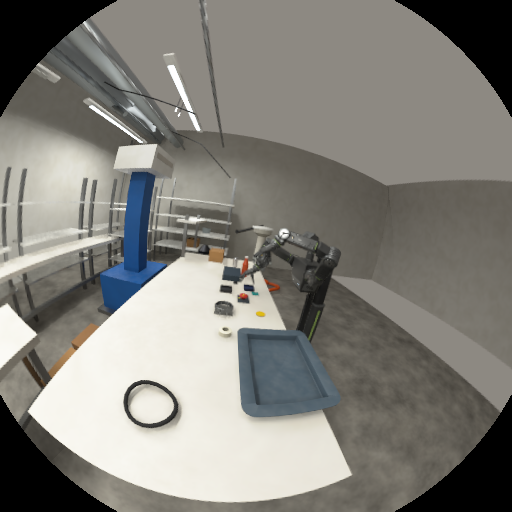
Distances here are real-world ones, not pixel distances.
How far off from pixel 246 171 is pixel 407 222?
614.6 cm

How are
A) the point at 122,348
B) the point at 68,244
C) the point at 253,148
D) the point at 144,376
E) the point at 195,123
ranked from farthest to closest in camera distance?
1. the point at 253,148
2. the point at 195,123
3. the point at 68,244
4. the point at 122,348
5. the point at 144,376

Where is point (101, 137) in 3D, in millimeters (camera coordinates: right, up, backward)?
(-4234, 3247, -2644)

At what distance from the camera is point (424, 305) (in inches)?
142.53

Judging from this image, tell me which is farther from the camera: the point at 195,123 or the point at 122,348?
the point at 195,123

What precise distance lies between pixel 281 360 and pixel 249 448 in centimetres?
45.4

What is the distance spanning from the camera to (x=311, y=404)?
0.438 m

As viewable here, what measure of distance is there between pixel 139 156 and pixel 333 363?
340.8 cm

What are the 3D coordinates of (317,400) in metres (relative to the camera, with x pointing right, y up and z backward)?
(0.222, -0.522, -0.454)

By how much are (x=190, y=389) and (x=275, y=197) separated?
5469 mm

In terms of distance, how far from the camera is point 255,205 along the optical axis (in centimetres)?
533.3

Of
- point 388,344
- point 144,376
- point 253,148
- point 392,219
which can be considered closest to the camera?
point 144,376

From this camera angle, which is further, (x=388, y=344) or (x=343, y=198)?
(x=343, y=198)

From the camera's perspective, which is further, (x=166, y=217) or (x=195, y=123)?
(x=166, y=217)

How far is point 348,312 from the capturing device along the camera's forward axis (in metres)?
3.207

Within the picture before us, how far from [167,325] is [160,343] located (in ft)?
0.500

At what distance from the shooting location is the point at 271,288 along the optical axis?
367.1 cm

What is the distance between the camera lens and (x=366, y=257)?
6.235 m

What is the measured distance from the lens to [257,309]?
1206 millimetres

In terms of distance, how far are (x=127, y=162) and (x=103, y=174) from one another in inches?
145.09

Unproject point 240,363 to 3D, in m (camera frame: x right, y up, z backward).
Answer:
(-0.063, -0.437, -0.619)

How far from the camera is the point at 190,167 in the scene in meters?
4.814

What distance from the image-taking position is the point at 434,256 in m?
3.503
